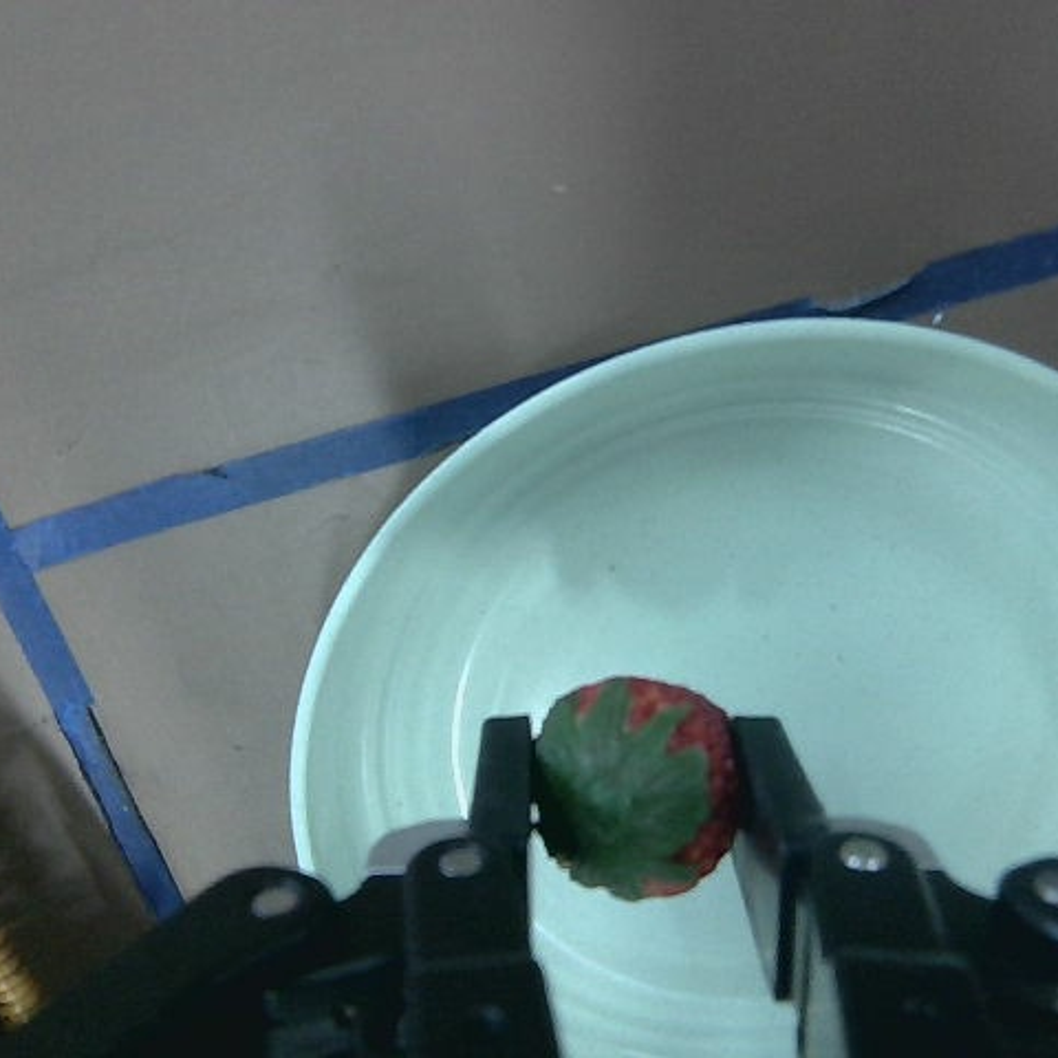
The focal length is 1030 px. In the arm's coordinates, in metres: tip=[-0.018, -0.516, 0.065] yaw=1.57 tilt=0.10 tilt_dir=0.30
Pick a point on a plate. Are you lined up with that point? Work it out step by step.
Plate: at (889, 538)
Where the gripper would land: (636, 775)
Error right in the image ~ 0.056 m
Error up in the image ~ 0.018 m
Image right, in the arm's axes = (cos(yaw), sin(yaw)) = (cos(1.57), sin(1.57)) = (0.001, 1.000)
Image up, in the arm's axes = (-sin(yaw), cos(yaw)) = (-1.000, 0.001)
Move = error right * image right + error up * image up = 0.056 * (0.001, 1.000) + 0.018 * (-1.000, 0.001) = (-0.018, 0.056) m
Goal = tip + move = (-0.018, -0.516) + (-0.018, 0.056) = (-0.036, -0.460) m
Distance to move = sqrt((-0.018)**2 + 0.056**2) = 0.059 m
Lined up (within 0.02 m)? 0.059 >= 0.02, so no
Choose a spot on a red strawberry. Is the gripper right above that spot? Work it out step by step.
Red strawberry: at (635, 792)
Where the gripper would land: (636, 775)
Error right in the image ~ -0.002 m
Error up in the image ~ 0.009 m
Image right, in the arm's axes = (cos(yaw), sin(yaw)) = (cos(1.57), sin(1.57)) = (0.001, 1.000)
Image up, in the arm's axes = (-sin(yaw), cos(yaw)) = (-1.000, 0.001)
Move = error right * image right + error up * image up = -0.002 * (0.001, 1.000) + 0.009 * (-1.000, 0.001) = (-0.009, -0.002) m
Goal = tip + move = (-0.018, -0.516) + (-0.009, -0.002) = (-0.027, -0.518) m
Distance to move = sqrt((-0.009)**2 + (-0.002)**2) = 0.009 m
Lined up (within 0.02 m)? 0.009 < 0.02, so yes
